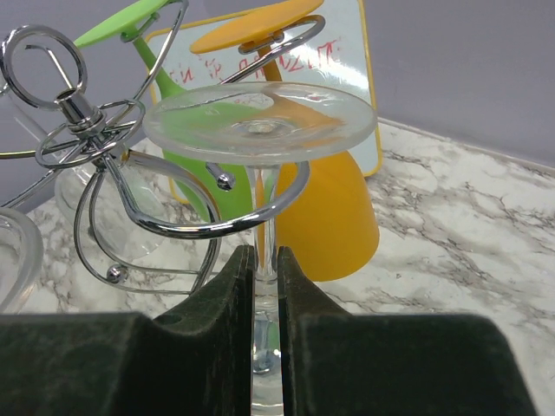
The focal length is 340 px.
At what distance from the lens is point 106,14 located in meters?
0.68

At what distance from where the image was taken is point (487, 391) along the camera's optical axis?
1.13 inches

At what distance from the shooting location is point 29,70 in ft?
2.06

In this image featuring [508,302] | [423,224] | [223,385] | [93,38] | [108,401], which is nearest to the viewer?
[108,401]

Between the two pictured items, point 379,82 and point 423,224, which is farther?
point 379,82

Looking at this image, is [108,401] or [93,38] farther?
[93,38]

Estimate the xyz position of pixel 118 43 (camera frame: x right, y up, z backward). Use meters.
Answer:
(-0.347, 0.358, -0.721)

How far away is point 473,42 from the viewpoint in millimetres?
486

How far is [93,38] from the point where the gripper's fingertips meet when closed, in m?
0.17

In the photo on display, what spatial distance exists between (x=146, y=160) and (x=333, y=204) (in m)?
0.11

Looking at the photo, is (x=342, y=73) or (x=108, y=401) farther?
(x=342, y=73)

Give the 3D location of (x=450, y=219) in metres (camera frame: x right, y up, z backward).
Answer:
(0.242, -0.013, -0.480)

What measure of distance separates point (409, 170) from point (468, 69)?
17.3cm

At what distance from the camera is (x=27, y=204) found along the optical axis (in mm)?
706

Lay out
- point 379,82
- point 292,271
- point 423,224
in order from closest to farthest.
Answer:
1. point 292,271
2. point 423,224
3. point 379,82

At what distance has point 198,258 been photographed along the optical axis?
515 millimetres

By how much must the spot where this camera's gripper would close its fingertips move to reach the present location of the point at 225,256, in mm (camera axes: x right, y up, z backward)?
(-77, -49, -360)

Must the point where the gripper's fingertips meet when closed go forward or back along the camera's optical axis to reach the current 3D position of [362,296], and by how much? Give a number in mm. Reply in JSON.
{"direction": "forward", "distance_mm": 275}

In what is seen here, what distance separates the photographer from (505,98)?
0.51 m

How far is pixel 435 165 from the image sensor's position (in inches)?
22.04

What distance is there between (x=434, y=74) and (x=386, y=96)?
106 millimetres

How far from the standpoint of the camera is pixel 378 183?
0.56m

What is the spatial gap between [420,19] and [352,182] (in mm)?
437

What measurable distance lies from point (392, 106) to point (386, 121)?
31 mm

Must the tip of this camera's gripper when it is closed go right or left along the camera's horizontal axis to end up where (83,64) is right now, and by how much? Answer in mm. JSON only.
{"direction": "left", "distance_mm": 85}

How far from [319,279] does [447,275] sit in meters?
0.26

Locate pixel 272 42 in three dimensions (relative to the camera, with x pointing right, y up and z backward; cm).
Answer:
(-0.3, 7.8, -15.6)
